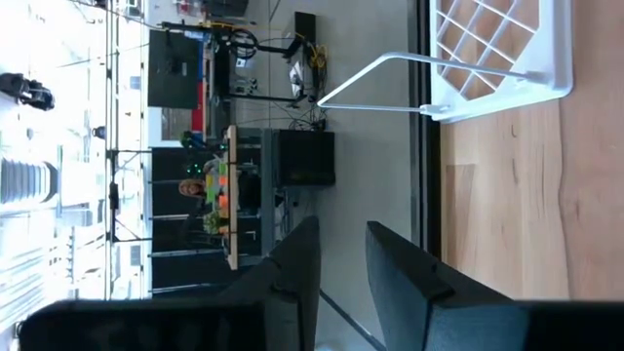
Operator: For alignment with the white rack at pixel column 499, row 59, how should the TCP move across and up or down in its own frame?
(1) right by 151 millimeters and up by 59 millimeters
(2) left by 151 millimeters and up by 59 millimeters
(3) right by 151 millimeters and down by 59 millimeters
(4) left by 151 millimeters and down by 59 millimeters
Robot: 1
Operator: Along the tool's pointing axis, how far past the tip is the white rack at pixel column 499, row 59?
(1) 197 millimeters
(2) 372 millimeters
(3) 104 millimeters
(4) 701 millimeters
Robot: 1
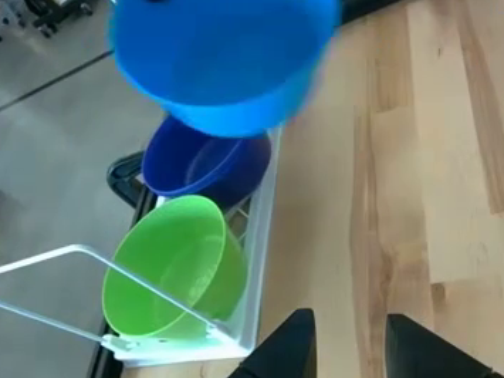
Operator: Along the tool's pointing axis, how far past the tip is the blue bowl at pixel column 230, row 176?
(1) 270 millimeters
(2) 103 millimeters
(3) 166 millimeters
(4) 63 millimeters
Robot: 1
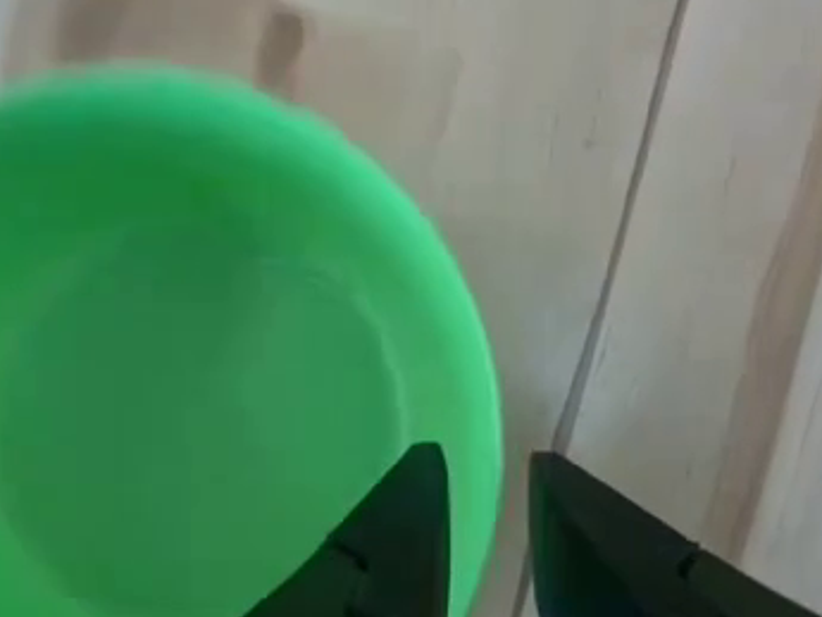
Operator: Along the tool's pointing axis, how far past the tip is the bright green mini bowl at pixel column 120, row 339?
(1) 57 millimeters
(2) 29 millimeters
Robot: 1
